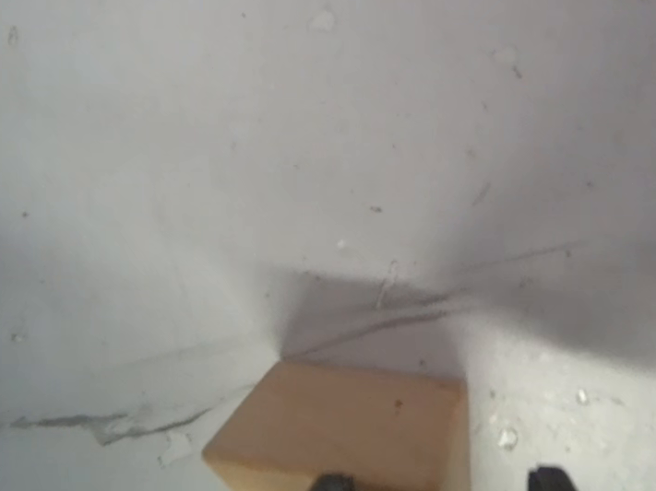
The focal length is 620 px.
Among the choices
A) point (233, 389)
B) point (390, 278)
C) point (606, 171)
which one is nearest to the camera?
point (606, 171)

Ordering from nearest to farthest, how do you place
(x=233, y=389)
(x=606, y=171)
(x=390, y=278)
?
1. (x=606, y=171)
2. (x=390, y=278)
3. (x=233, y=389)

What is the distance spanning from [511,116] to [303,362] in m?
0.07

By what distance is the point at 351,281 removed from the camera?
127 mm

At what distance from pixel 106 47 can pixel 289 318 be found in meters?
0.06

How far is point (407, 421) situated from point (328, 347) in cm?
2.5

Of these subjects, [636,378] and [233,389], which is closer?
[636,378]

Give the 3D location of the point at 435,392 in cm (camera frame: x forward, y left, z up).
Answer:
(12.2, -2.1, -2.6)

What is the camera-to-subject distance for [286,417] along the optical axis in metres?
0.12

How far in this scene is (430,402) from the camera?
0.393 ft

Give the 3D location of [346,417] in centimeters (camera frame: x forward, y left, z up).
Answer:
(12.0, -0.4, -2.9)

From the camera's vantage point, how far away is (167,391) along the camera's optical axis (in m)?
0.15

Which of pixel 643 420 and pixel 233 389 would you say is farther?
pixel 233 389

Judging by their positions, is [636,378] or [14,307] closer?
[636,378]

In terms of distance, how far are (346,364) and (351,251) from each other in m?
0.02

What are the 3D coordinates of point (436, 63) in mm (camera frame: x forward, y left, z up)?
(107, -20, 30)

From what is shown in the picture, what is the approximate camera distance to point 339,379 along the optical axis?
13.0 cm

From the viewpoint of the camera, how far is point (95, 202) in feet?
0.47

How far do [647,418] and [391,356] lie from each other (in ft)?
0.16

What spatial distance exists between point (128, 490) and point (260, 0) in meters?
0.11

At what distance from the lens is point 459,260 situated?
0.12 meters

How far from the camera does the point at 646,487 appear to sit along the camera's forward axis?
118mm

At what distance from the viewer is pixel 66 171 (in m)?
0.14
